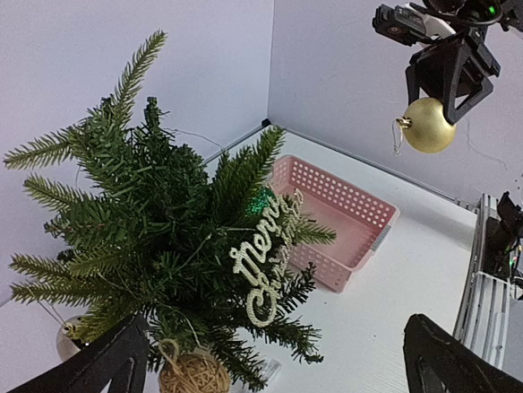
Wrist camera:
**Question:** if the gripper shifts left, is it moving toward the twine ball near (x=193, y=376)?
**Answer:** Yep.

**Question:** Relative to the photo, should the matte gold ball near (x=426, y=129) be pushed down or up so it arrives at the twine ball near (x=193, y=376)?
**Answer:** Down.

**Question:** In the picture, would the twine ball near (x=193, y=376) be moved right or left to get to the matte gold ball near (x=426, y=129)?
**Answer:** Right.

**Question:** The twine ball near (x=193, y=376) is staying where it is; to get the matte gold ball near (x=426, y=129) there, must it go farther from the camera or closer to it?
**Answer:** Closer.

